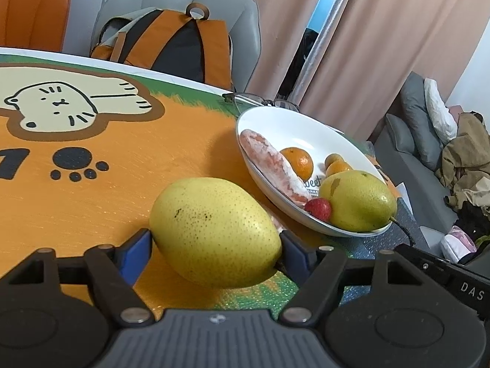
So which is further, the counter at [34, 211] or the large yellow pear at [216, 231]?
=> counter
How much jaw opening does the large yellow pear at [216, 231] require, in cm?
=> 5.5
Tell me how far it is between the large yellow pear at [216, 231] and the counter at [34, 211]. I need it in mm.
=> 145
